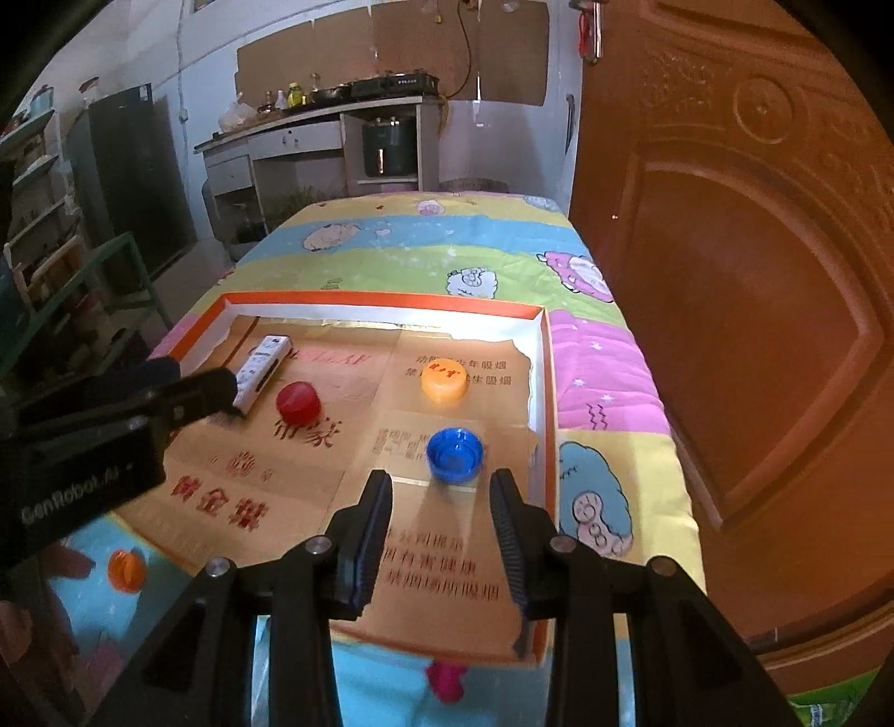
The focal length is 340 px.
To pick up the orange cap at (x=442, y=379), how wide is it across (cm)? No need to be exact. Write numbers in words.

three centimetres

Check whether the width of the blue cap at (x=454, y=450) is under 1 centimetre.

nope

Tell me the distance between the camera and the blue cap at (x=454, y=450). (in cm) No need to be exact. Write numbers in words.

eighteen centimetres

